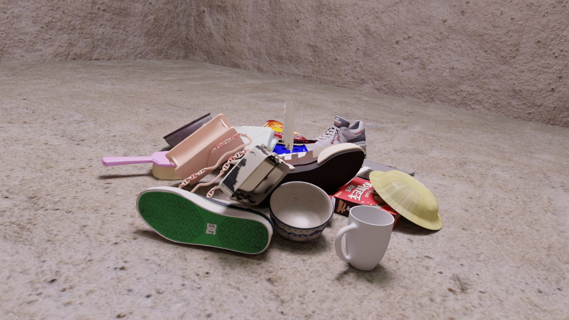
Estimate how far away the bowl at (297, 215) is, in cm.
74.0
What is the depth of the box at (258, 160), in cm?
69.1
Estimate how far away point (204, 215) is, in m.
0.656
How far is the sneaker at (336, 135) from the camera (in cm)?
122.9
